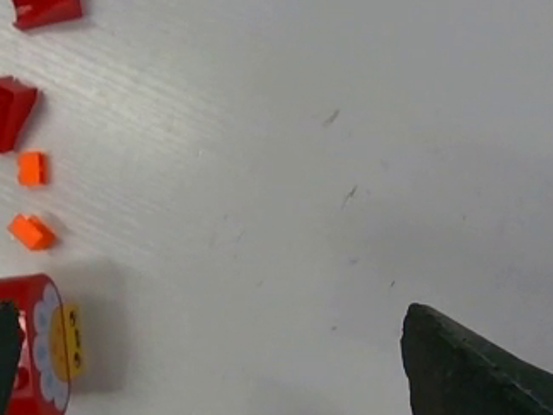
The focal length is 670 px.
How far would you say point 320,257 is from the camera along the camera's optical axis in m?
0.302

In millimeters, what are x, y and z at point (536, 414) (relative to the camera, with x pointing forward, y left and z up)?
(86, -33, -26)

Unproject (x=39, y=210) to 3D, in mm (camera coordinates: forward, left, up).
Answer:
(312, 113, -1)

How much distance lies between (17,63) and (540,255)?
256 millimetres

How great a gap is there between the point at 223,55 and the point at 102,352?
14.9cm

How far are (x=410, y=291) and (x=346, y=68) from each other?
0.104 m

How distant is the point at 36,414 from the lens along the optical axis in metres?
0.254

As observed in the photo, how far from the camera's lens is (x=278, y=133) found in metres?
0.307

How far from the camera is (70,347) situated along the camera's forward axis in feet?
0.958

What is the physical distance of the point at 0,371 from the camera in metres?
0.135

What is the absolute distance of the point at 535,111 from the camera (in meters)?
0.300

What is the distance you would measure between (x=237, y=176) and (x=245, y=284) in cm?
5.0

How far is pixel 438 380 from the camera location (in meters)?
0.123

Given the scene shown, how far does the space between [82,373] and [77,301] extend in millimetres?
34

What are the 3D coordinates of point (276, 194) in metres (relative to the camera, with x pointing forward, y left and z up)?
(0.305, 0.000, 0.006)

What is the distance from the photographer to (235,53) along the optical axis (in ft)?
1.017

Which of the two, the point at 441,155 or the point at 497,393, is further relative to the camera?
the point at 441,155

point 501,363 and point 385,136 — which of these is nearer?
point 501,363

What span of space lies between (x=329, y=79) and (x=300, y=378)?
136 mm

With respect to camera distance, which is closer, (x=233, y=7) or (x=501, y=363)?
(x=501, y=363)

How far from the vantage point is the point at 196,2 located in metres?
0.313
